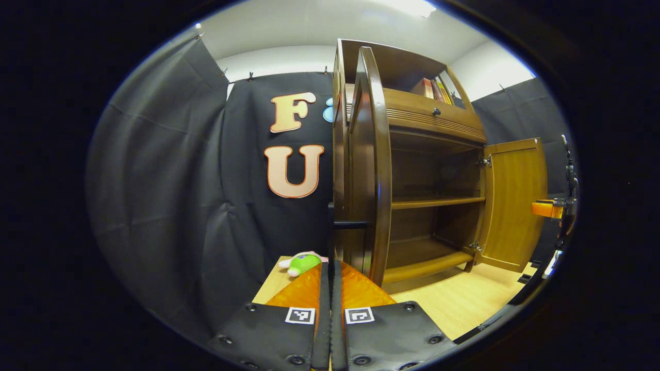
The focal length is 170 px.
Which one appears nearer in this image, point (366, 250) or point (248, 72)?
point (366, 250)

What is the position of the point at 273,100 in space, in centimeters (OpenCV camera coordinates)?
(-33.6, -60.2, 82.7)

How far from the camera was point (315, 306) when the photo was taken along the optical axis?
6.9 centimetres

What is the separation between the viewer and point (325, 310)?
6.4 cm

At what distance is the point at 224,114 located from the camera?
2.447 feet

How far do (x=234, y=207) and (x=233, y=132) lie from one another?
476 mm

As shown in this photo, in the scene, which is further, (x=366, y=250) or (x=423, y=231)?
(x=423, y=231)

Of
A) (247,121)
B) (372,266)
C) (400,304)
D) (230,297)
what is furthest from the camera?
(247,121)

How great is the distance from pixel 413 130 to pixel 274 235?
2.818 feet

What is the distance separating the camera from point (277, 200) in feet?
2.749

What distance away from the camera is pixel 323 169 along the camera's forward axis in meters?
0.856

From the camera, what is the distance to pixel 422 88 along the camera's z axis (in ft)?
1.796

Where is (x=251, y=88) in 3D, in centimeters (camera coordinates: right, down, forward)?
(-50.1, -72.6, 79.6)

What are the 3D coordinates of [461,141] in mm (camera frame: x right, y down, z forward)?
(402, -160, 363)

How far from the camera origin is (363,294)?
82 mm

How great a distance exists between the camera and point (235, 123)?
2.531 feet

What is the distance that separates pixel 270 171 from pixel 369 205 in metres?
0.761

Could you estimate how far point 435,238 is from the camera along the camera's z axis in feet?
2.226

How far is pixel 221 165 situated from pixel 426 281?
43.86 inches

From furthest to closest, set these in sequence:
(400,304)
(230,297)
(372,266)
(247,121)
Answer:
1. (247,121)
2. (230,297)
3. (372,266)
4. (400,304)

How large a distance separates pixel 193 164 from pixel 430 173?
111.2 centimetres

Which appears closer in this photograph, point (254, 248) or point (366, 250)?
point (366, 250)

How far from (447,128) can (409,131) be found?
138 millimetres
